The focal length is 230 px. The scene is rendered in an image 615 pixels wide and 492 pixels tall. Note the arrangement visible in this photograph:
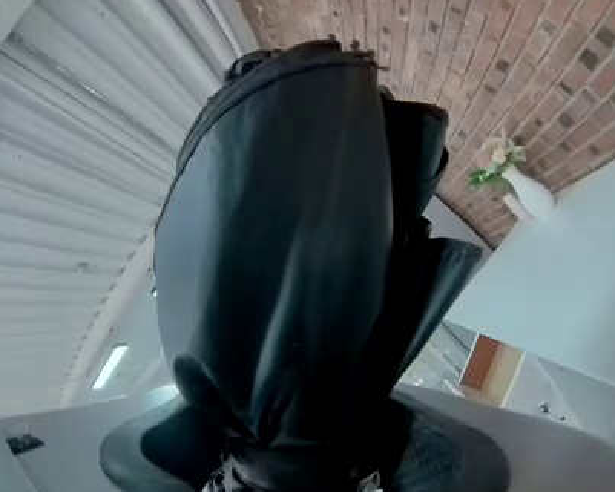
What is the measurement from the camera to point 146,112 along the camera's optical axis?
1423 millimetres

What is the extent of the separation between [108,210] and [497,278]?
2.667m

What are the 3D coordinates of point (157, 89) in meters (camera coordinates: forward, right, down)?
(1.367, -1.090, -1.190)

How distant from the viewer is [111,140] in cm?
134.7

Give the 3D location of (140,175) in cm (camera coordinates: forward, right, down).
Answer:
(172.5, -145.2, -65.0)

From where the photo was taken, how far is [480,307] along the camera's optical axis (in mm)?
628

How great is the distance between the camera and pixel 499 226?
100.6 centimetres

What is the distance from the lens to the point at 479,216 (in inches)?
43.68

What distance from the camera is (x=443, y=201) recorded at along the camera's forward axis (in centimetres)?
119.8

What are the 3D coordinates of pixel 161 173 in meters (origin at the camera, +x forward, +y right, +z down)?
(1.887, -1.335, -0.692)

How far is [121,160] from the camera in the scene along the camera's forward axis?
4.960 feet

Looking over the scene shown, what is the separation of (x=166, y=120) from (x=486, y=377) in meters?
2.539

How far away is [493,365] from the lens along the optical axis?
2.203 ft

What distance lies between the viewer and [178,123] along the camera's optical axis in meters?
1.686

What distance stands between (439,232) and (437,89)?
2.261ft
